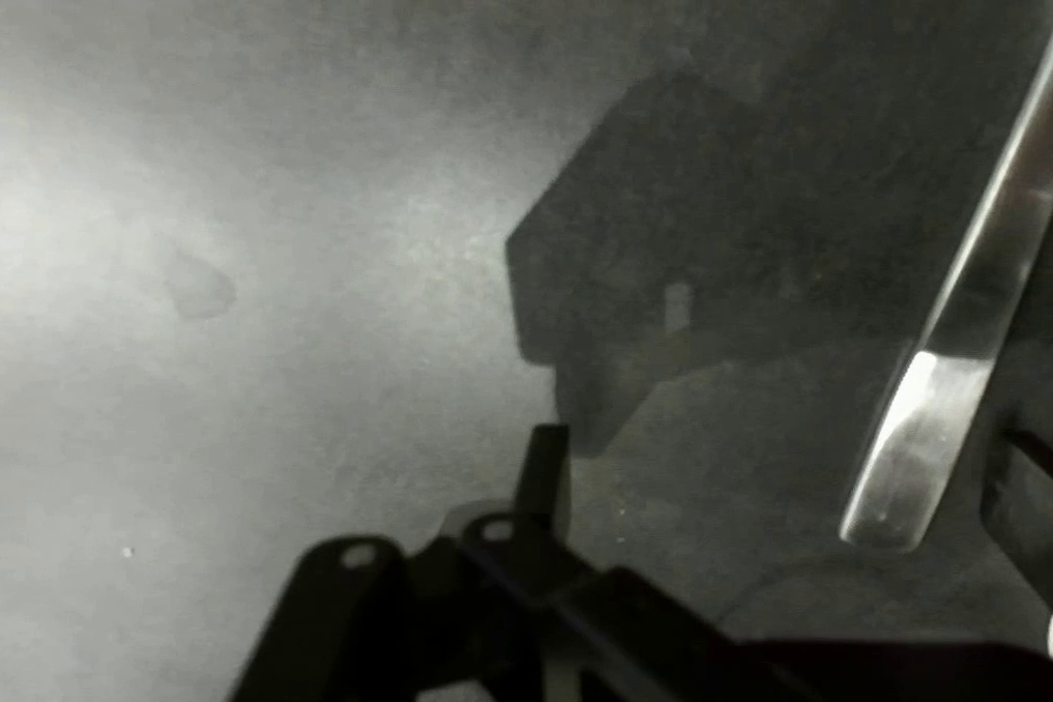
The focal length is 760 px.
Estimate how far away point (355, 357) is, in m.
0.162
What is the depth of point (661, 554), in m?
0.184
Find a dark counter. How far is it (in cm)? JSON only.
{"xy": [319, 312], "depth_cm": 15.7}
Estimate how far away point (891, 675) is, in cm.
8.8
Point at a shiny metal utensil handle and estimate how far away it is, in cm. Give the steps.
Location: (926, 445)
Endpoints: (955, 255), (1026, 284)
Span in the image = √((1026 − 955)² + (284 − 255)²) = 77 px
True span ≈ 1.5 cm
Depth = focal length × true span / span in the image = 760 × 1.5 / 77 = 14.8 cm
